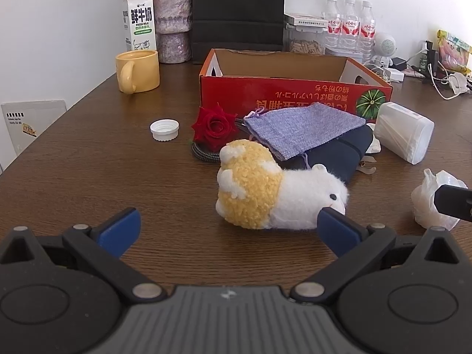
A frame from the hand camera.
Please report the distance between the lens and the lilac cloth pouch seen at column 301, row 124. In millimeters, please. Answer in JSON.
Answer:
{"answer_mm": 364}
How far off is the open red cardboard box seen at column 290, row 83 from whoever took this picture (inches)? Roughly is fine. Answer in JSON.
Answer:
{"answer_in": 16}
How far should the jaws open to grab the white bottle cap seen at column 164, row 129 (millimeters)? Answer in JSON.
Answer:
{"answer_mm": 41}
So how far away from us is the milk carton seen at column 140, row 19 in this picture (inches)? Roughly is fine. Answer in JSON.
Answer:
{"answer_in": 26}
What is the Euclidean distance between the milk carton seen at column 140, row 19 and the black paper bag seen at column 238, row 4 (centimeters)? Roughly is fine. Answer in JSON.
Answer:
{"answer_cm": 27}
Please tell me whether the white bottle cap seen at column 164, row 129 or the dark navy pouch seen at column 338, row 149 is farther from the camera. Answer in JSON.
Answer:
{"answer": "white bottle cap"}
